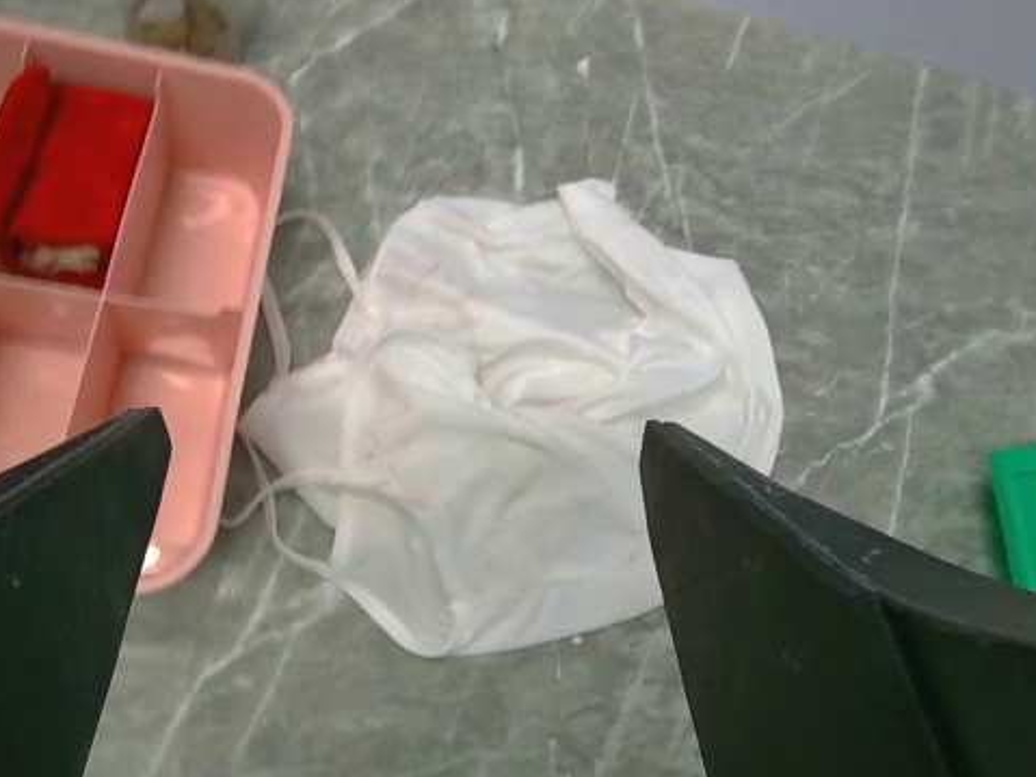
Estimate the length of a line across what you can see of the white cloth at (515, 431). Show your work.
Physical span ≈ 23.5 cm
Opposite edges: (461, 199), (563, 635)
Span in the image = sqrt((563 - 461)^2 + (635 - 199)^2) = 448 px
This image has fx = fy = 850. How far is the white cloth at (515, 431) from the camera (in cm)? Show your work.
Depth = focal length * physical span / span in the image = 850 * 23.5 / 448 = 44.6 cm
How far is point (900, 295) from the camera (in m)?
0.543
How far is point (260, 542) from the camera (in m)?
0.393
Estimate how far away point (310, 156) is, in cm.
48.2
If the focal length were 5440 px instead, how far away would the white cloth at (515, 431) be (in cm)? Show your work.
Depth = focal length * physical span / span in the image = 5440 * 23.5 / 448 = 285.4 cm
